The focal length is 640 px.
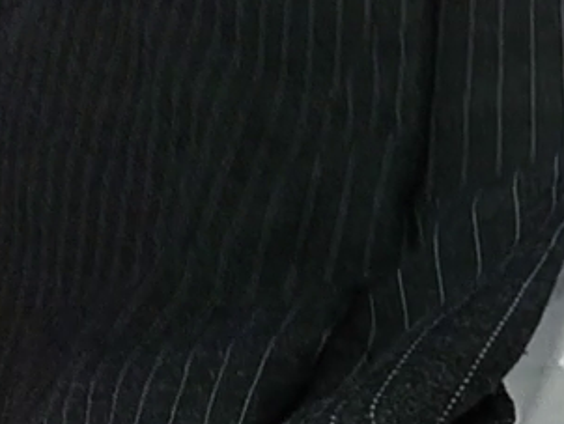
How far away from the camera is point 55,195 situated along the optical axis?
293mm

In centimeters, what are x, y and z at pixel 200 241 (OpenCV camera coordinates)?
(-3.2, 1.2, 25.1)

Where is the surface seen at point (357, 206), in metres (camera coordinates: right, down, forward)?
(0.027, -0.002, 0.226)

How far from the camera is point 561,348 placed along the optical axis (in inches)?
7.54

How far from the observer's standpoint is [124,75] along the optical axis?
0.291 m

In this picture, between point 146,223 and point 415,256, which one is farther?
point 146,223

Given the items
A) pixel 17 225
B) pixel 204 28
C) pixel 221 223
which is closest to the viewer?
pixel 221 223

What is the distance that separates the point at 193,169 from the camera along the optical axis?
262 millimetres

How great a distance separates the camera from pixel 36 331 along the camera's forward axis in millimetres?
277

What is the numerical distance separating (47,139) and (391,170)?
176 mm

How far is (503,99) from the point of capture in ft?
0.687

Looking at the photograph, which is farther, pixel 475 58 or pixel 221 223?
pixel 221 223

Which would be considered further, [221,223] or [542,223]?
[221,223]

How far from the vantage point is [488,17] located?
0.713 ft

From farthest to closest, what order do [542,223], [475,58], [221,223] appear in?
[221,223], [475,58], [542,223]

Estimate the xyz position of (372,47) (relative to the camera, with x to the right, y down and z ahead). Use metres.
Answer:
(0.034, -0.062, 0.236)

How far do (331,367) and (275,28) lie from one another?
13.8 cm

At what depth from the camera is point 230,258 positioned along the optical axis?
243 mm

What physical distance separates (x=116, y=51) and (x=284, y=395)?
18.5 cm

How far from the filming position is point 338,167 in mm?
232

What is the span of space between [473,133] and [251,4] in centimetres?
11.5

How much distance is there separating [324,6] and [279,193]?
7.8 cm

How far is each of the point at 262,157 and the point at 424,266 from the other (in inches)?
3.11
